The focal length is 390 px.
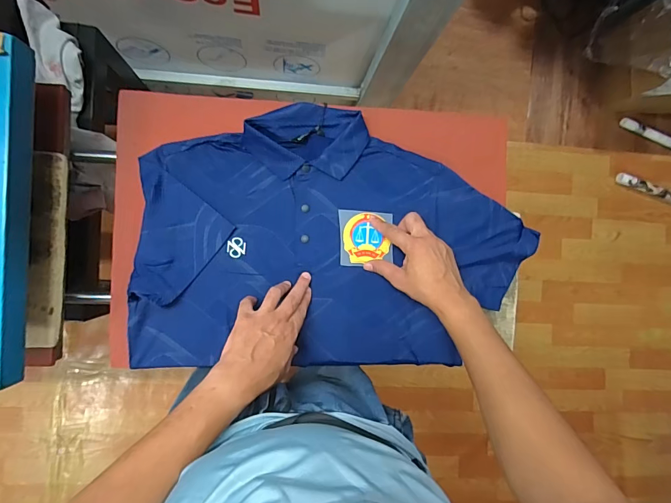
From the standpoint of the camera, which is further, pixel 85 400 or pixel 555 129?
pixel 555 129

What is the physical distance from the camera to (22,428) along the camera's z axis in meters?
1.276

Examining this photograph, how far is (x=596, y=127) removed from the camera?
5.089 ft

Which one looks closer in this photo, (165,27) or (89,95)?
(89,95)

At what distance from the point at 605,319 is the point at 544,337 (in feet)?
0.847

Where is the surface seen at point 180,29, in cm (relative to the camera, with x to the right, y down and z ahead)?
(-38.5, -55.1, 97.1)

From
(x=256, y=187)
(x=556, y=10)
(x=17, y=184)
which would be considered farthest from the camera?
(x=556, y=10)

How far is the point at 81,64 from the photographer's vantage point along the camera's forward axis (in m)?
0.699

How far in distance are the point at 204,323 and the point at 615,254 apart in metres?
1.615

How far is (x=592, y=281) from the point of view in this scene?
59.70 inches

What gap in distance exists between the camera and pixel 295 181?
0.594 meters

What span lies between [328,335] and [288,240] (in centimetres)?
15.6

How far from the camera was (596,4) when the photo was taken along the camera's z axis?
1.415m

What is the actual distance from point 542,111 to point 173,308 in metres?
1.531

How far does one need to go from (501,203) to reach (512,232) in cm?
4.9

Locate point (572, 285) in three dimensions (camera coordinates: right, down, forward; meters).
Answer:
(0.910, 0.132, 1.504)

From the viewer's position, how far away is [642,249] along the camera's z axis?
153.8 centimetres

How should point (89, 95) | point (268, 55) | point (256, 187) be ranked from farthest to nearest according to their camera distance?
point (268, 55) → point (89, 95) → point (256, 187)

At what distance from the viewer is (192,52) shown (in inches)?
41.82

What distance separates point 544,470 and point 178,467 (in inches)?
13.57

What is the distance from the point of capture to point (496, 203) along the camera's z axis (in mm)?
629

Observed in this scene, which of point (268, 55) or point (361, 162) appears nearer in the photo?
point (361, 162)

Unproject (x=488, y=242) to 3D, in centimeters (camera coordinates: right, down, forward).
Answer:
(24.6, -1.4, 62.9)
